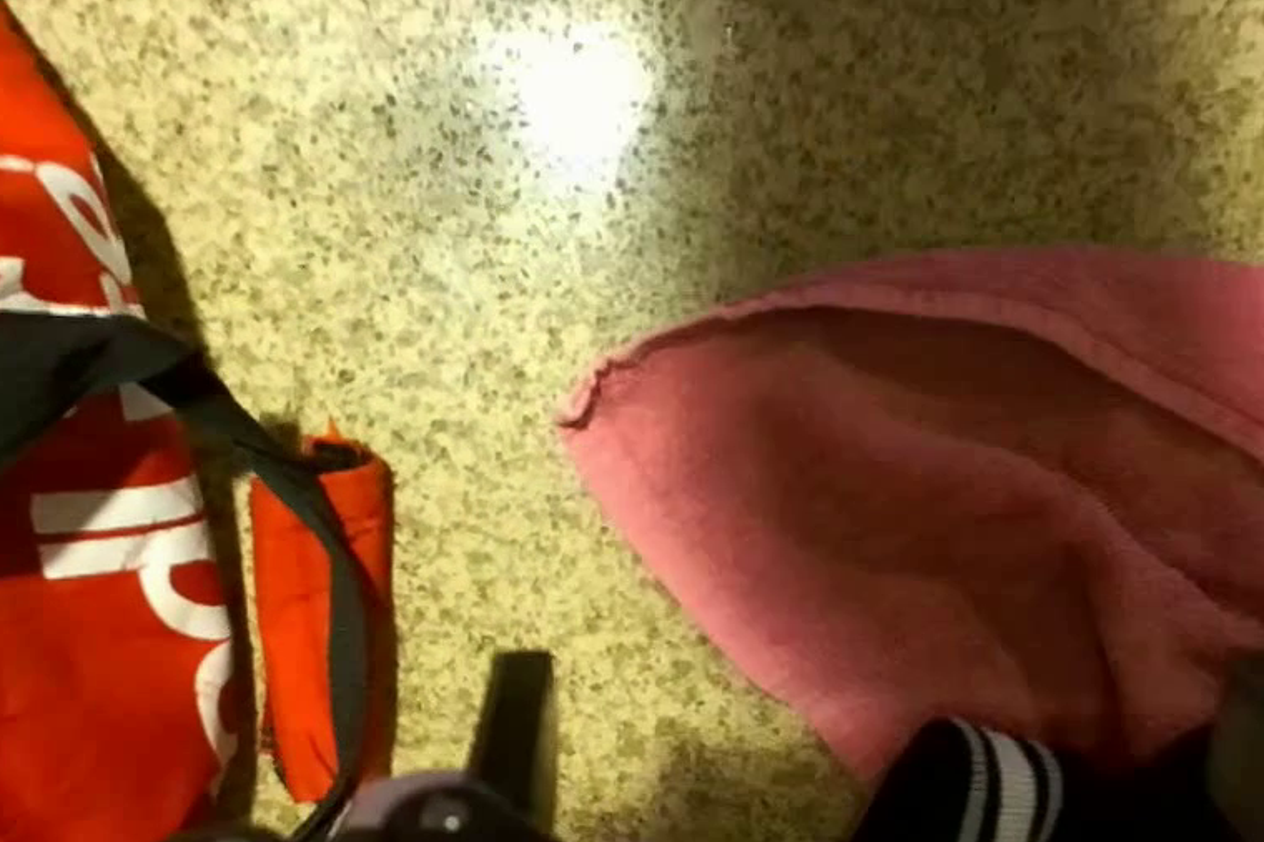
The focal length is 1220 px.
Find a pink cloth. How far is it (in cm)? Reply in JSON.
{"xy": [992, 478], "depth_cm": 35.5}
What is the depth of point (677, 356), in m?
0.361
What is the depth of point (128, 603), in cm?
33.7
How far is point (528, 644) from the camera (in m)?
0.385
